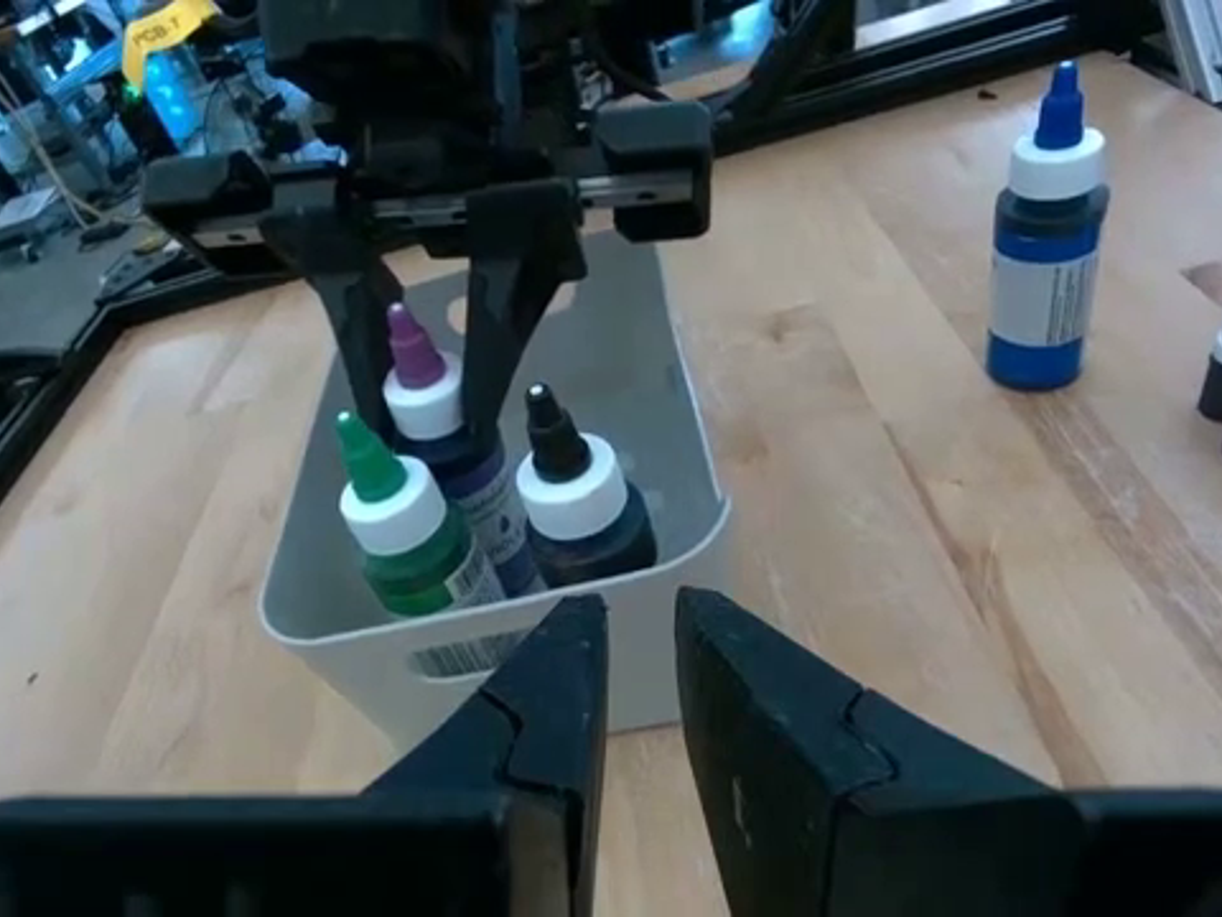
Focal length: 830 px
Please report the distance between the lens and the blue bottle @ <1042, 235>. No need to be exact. 28 centimeters.
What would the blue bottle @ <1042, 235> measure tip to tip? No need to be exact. 12 centimeters.
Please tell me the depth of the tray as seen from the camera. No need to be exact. 25 centimeters.
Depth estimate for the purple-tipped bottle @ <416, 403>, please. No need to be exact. 25 centimeters.
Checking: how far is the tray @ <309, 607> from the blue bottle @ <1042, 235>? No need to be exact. 27 centimeters.
